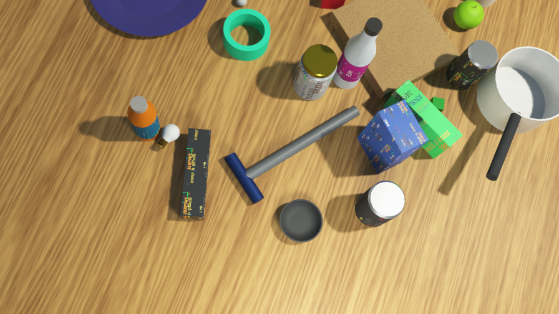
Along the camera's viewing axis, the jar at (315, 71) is 1095 mm out.
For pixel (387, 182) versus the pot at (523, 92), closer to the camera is pixel (387, 182).
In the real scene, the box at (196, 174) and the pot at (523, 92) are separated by 764 mm, point to point.
